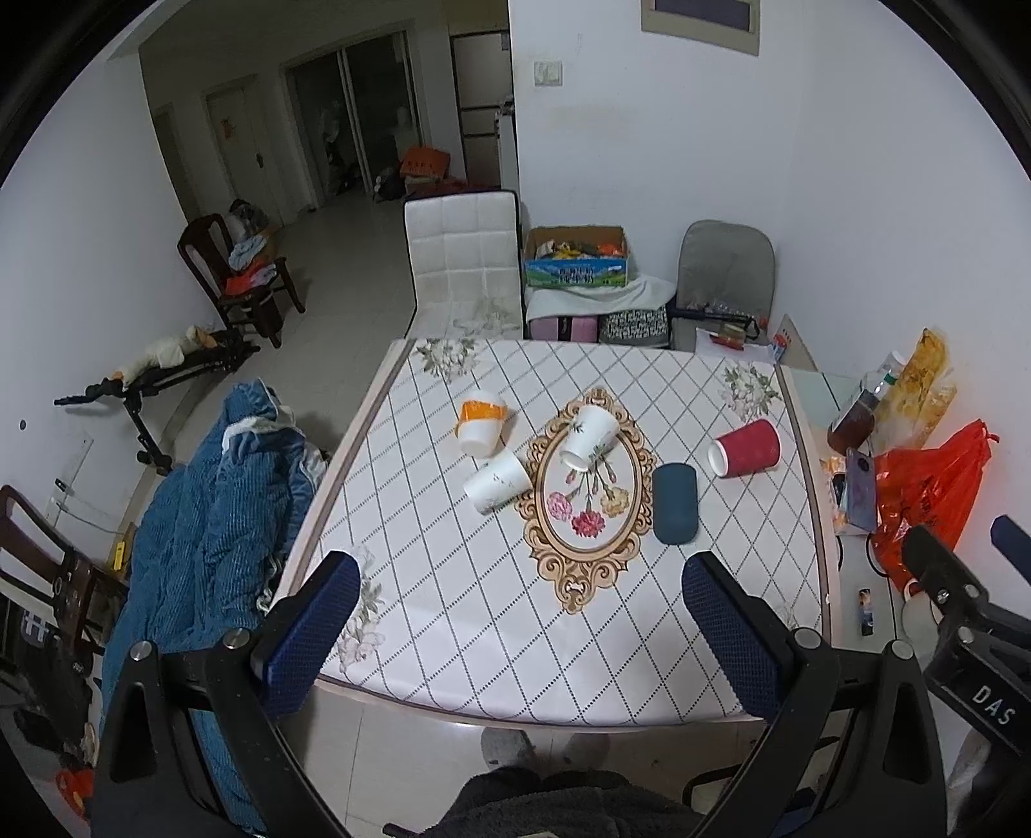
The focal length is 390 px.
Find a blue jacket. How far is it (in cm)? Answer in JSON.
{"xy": [212, 530], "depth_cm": 80.8}
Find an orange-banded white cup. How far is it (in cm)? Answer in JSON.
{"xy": [481, 422], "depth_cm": 60.4}
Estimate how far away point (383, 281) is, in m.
2.36
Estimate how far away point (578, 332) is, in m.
1.28
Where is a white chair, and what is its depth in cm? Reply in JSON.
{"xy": [464, 265], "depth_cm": 128.5}
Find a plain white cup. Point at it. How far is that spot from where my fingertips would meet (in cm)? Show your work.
Where the fingertips would meet: pixel (518, 538), depth ~ 13.1 cm
Plain white cup: pixel (496, 479), depth ~ 55.1 cm
Forward = object depth - fingertip depth = 55.1 - 13.1 = 42.0 cm
Right of the fingertips ~ -3.2 cm
Down from the fingertips ~ 2.7 cm
Distance = sqrt(forward**2 + right**2 + down**2) = sqrt(42.0**2 + (-3.2)**2 + 2.7**2) = 42.2 cm
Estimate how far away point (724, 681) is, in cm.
39.1
